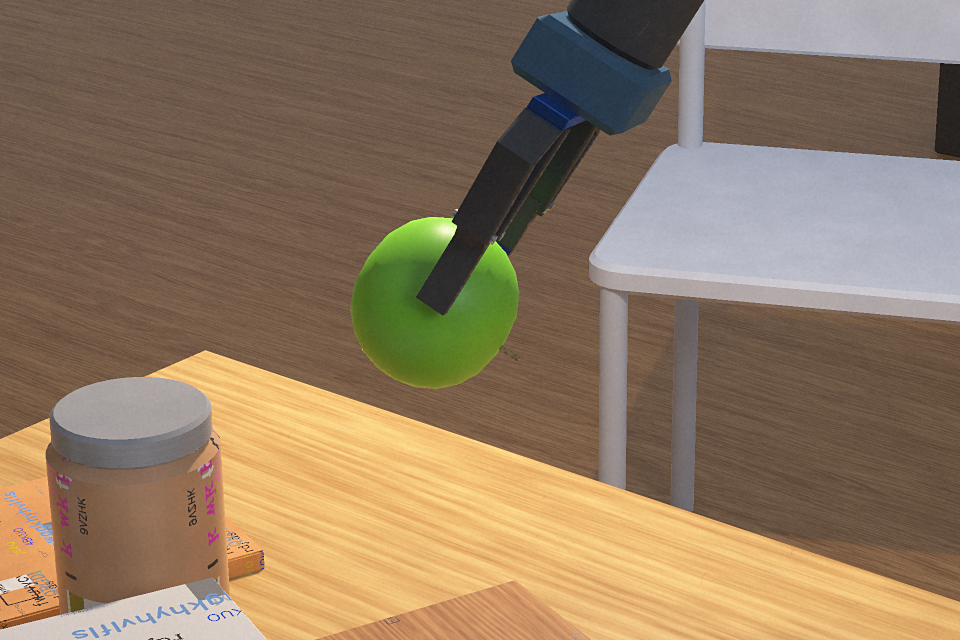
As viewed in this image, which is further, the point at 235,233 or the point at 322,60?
the point at 322,60

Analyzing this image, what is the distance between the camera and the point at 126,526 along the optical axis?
3.397 ft

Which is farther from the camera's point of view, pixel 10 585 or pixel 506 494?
pixel 506 494

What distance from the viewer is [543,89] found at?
102.9 cm

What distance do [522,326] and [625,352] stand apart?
1029 millimetres

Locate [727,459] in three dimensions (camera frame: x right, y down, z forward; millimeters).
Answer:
(312, 176, 2923)

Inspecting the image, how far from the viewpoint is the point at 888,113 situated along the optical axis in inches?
168.48

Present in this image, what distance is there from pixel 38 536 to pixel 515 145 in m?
0.393

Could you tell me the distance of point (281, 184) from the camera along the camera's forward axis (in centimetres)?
394.6

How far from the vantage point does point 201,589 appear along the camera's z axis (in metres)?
1.011

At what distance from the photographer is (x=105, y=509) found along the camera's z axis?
1033mm

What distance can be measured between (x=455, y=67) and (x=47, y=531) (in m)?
3.426

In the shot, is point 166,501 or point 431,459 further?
point 431,459

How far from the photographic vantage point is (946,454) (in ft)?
9.608

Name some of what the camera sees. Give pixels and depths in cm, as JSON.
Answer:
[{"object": "jar", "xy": [134, 491], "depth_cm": 102.9}]

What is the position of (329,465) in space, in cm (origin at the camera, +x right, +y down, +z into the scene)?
(-8.6, 8.4, 133.1)

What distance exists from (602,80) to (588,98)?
0.033 ft

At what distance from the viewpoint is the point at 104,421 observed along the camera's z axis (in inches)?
41.07
